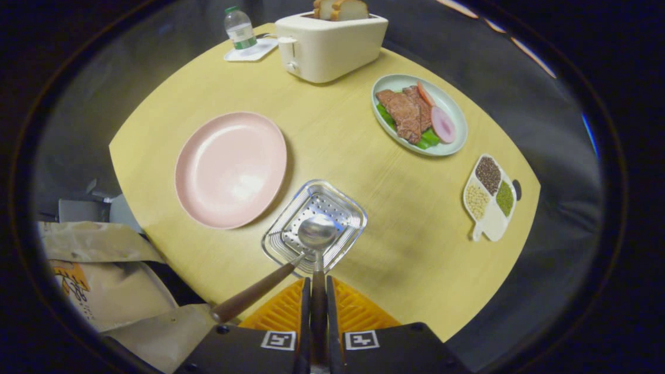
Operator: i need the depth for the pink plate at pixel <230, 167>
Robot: 28.9 centimeters
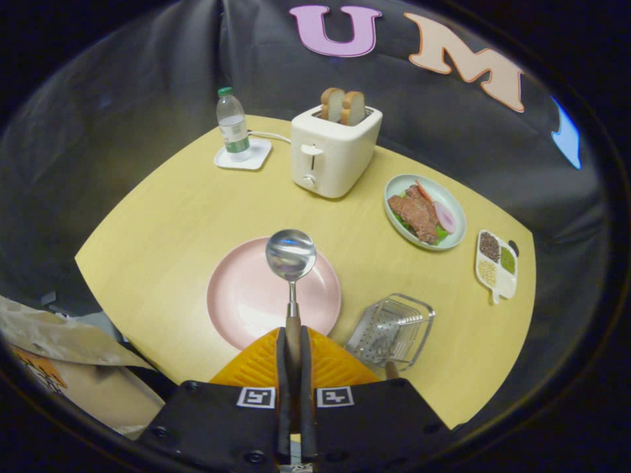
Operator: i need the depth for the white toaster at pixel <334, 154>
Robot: 32.4 centimeters
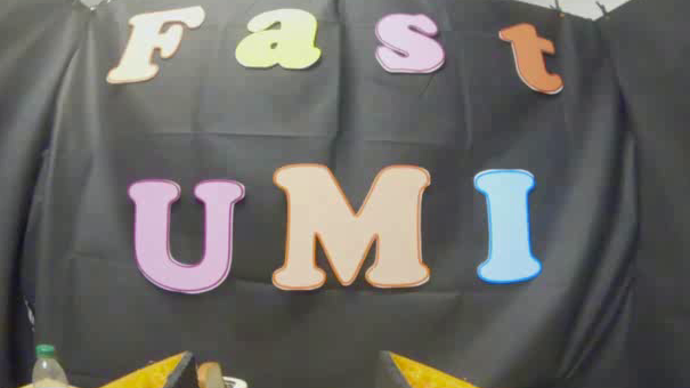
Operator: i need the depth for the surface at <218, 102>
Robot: 90.0 centimeters
